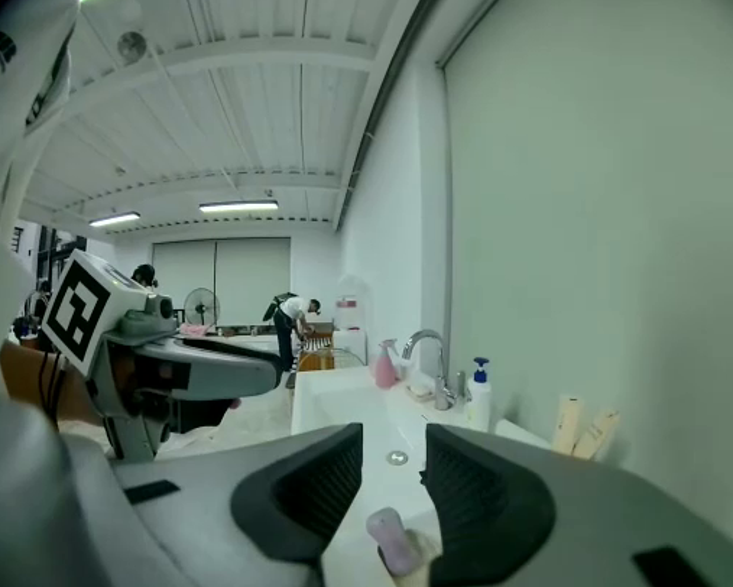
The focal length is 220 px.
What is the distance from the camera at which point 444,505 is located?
74mm

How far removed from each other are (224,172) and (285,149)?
2.958 ft

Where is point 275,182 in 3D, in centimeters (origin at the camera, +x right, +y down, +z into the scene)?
(-132.5, -160.0, 294.3)

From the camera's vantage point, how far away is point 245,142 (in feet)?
7.23

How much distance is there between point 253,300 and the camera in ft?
15.34

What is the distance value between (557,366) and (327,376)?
2.970ft

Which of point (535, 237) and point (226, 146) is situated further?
point (226, 146)

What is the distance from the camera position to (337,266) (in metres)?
4.78

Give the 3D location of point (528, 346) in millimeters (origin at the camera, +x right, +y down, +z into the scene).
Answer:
(461, 144, 513)

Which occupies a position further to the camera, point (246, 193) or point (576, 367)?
point (246, 193)

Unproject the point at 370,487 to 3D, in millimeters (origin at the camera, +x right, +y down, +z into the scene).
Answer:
(-1, 517, 456)

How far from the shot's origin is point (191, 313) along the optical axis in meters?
3.90

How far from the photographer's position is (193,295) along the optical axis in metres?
3.97

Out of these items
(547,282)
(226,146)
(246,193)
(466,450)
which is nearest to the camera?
(466,450)

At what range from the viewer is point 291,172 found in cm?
296.6

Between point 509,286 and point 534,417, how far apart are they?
40.1 cm

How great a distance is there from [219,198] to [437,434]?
4.47 meters

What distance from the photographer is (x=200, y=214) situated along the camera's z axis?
4.06 m

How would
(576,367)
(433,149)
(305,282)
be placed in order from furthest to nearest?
1. (305,282)
2. (433,149)
3. (576,367)

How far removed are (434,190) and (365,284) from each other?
3.856ft

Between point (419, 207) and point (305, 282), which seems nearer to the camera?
point (419, 207)

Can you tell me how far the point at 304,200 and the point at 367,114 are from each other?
251.3 centimetres

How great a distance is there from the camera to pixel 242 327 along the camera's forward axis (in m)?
4.63
